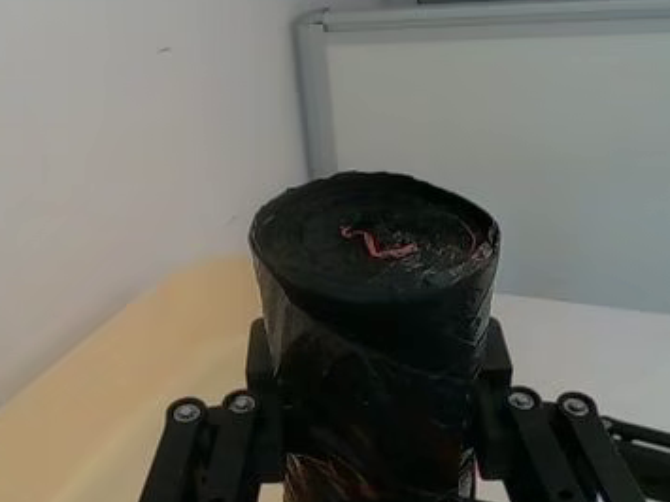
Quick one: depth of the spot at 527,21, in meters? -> About 0.771 m.
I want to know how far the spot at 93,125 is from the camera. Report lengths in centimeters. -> I'd say 56.0 cm.
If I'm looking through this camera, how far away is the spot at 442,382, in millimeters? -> About 140 mm from the camera.
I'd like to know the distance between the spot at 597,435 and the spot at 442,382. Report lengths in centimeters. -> Looks like 3.4 cm.
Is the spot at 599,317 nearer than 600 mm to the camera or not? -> no
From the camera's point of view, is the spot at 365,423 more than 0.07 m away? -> yes
